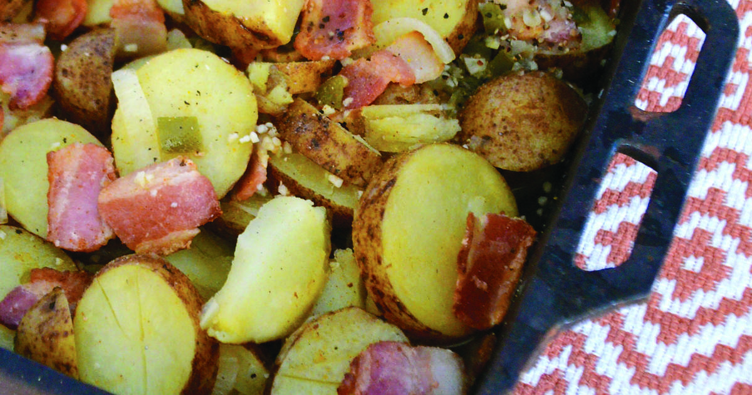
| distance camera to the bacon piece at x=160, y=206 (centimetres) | 27 |
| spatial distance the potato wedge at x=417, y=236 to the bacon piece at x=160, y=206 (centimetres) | 7 |
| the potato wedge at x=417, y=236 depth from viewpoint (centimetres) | 27 |
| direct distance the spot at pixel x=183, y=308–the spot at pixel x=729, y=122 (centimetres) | 22 |
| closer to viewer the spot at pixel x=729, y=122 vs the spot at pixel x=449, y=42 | spot at pixel x=449, y=42 |
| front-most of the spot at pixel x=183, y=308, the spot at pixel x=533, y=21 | spot at pixel x=183, y=308 |
